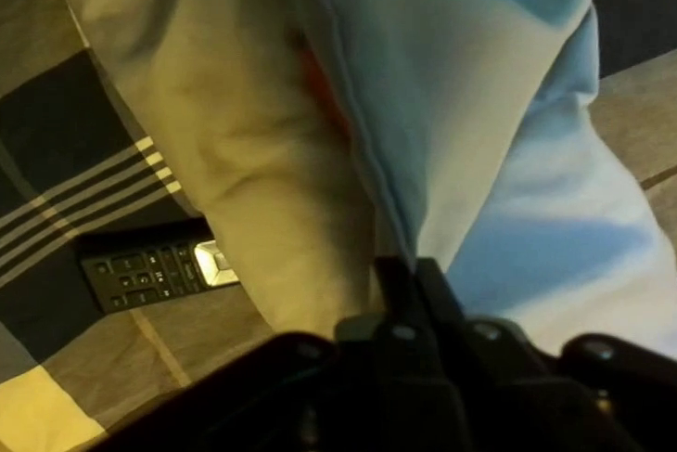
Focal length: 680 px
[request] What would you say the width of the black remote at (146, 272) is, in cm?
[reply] approx. 4.9 cm
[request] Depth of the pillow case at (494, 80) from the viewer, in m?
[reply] approx. 0.178 m
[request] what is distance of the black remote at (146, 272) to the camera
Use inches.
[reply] approx. 16.7 in
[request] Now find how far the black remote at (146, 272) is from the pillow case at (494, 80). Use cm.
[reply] approx. 28.9 cm
